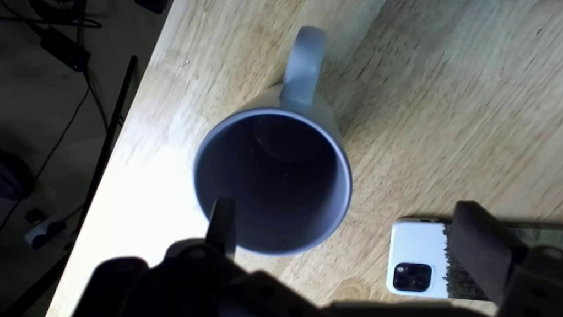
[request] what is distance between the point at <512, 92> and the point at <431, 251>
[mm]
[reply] Somewhere around 141 mm.
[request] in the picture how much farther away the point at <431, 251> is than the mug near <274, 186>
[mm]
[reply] Something like 49 mm.
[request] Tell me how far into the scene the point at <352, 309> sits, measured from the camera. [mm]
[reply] The point at <352, 309> sits about 97 mm away.
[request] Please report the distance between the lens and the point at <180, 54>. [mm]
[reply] 322 mm, roughly.
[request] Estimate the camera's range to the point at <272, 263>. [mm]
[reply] About 379 mm.
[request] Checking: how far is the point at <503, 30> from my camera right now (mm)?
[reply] Approximately 290 mm.
